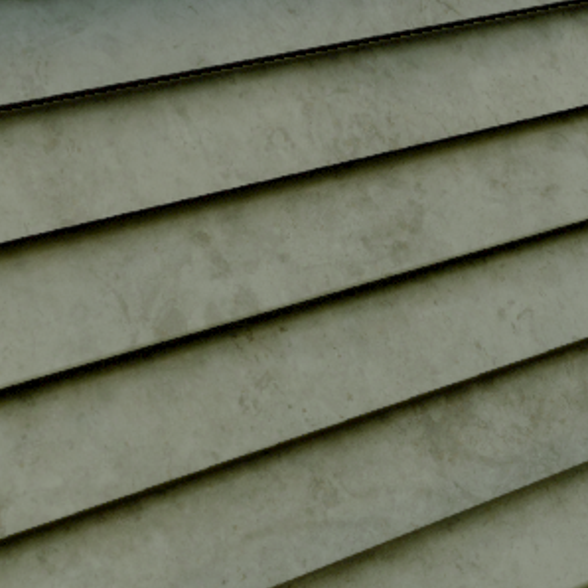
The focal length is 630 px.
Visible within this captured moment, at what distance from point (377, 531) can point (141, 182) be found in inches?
31.9

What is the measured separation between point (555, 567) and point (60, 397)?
3.35 ft

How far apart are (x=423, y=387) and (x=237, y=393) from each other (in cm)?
37

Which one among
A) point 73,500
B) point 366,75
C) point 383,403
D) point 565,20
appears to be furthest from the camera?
point 565,20

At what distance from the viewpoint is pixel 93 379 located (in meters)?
1.21

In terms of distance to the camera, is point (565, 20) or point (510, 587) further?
point (565, 20)

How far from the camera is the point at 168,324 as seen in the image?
1241 millimetres

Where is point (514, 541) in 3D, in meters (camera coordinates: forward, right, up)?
(1.18, 0.45, -0.51)

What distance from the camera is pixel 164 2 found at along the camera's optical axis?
144cm

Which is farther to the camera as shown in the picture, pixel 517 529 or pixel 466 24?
pixel 466 24

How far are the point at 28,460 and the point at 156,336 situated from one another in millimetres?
313

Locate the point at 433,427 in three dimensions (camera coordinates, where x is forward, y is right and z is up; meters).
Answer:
(1.24, 0.29, -0.27)

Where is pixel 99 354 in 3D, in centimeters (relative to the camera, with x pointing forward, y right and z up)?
(121, -35, -12)

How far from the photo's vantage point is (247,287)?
1.28 m

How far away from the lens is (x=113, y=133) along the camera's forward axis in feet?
4.44

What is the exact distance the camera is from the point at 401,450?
1216mm

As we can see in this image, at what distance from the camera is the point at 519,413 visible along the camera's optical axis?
4.14 feet

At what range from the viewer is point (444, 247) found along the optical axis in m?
1.34

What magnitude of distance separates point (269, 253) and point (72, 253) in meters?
0.36

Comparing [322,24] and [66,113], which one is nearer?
[66,113]

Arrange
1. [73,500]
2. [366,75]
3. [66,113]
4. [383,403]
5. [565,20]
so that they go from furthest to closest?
[565,20]
[366,75]
[66,113]
[383,403]
[73,500]

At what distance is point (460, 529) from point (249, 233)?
0.73 m

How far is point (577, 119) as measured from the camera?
1487mm
